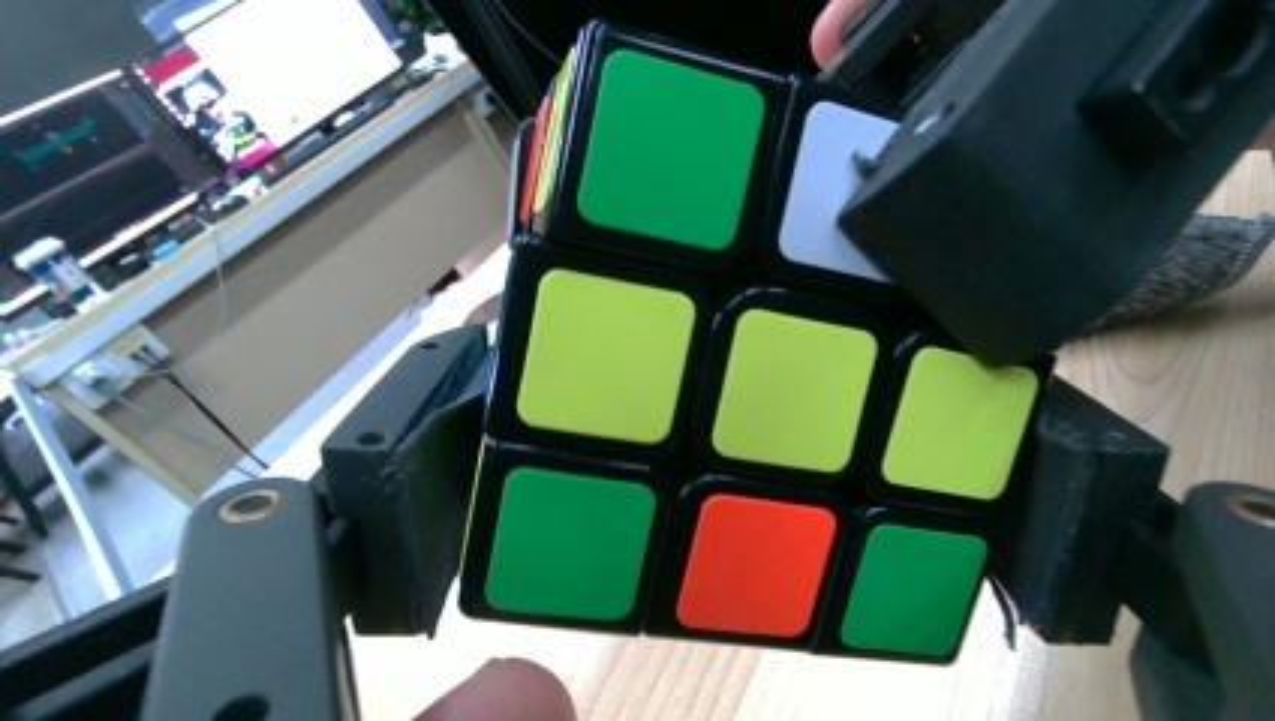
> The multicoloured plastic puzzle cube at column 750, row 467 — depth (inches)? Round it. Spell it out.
Three inches.
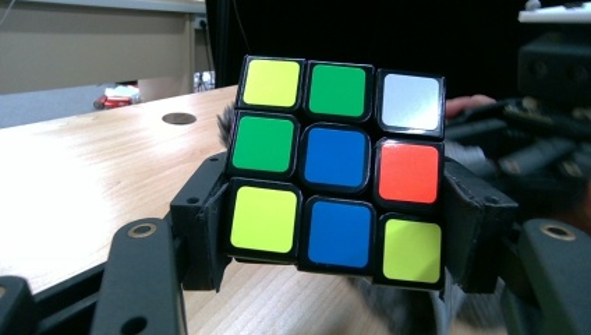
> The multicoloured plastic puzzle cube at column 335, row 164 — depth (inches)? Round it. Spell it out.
Four inches.
